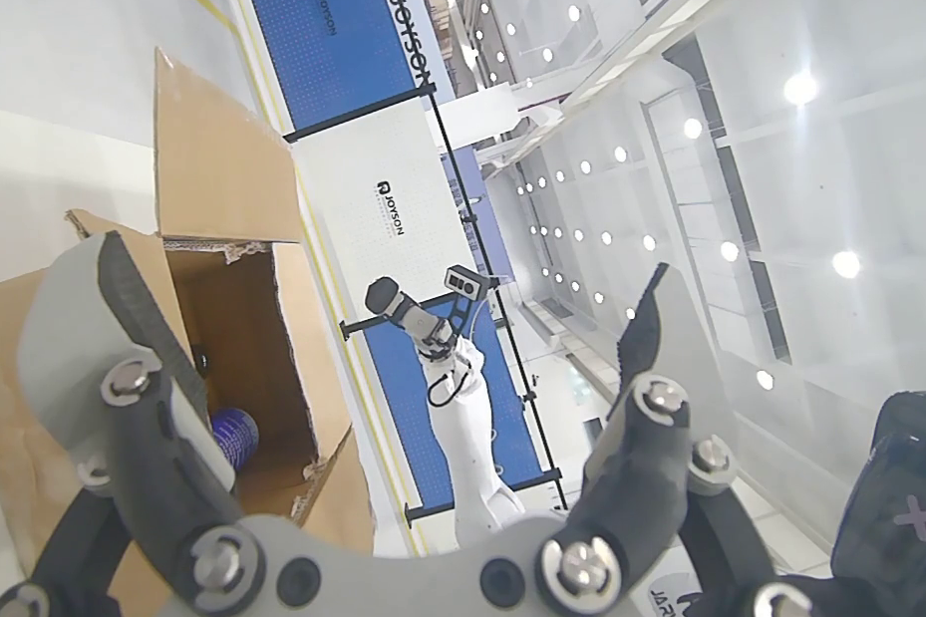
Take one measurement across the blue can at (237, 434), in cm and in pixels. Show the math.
Physical size: about 5.6 cm
Endpoints: (223, 410), (250, 456)
Size in pixels = sqrt((250 - 223)^2 + (456 - 410)^2) = 53 px
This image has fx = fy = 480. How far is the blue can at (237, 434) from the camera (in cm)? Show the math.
Depth = focal length * physical size / size in pixels = 480 * 5.6 / 53 = 50.7 cm
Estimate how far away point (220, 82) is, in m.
2.649
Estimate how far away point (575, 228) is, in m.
6.992
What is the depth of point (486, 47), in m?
6.611
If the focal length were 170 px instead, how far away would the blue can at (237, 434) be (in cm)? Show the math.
Depth = focal length * physical size / size in pixels = 170 * 5.6 / 53 = 18.0 cm
